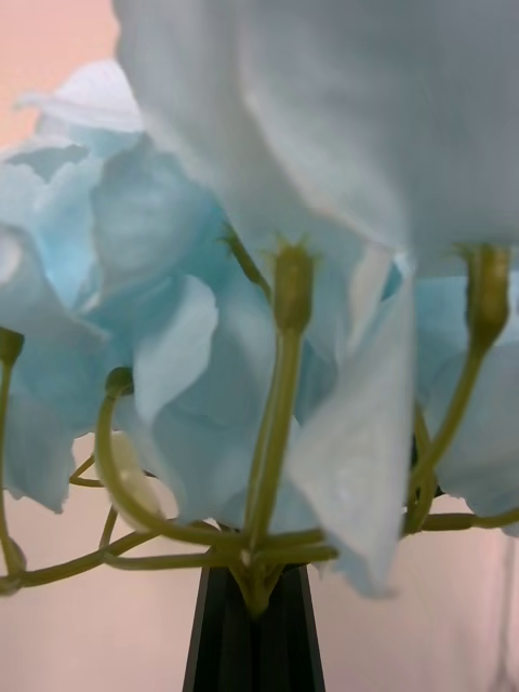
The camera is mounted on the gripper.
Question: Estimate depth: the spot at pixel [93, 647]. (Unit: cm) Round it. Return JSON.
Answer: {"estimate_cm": 19}

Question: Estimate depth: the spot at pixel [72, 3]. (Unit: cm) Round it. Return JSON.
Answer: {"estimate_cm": 26}

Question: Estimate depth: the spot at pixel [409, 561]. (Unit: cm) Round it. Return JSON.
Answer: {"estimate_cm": 23}

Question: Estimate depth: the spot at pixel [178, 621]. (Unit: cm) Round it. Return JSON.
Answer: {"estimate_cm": 20}

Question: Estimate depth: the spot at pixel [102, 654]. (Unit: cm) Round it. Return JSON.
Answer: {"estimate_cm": 19}

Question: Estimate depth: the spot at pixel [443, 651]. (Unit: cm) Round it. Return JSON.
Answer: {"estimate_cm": 23}

